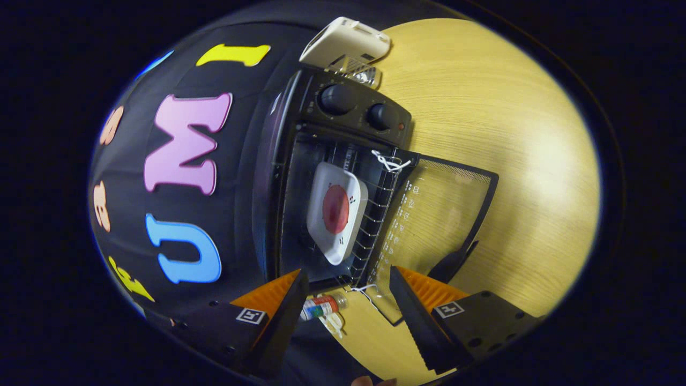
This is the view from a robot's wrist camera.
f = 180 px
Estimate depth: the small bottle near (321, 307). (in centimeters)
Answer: 30.3 cm
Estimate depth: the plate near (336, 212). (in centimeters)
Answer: 24.5 cm
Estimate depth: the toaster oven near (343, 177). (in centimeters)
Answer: 23.1 cm
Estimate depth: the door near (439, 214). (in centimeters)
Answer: 20.3 cm
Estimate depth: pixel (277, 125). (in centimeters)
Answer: 12.8 cm
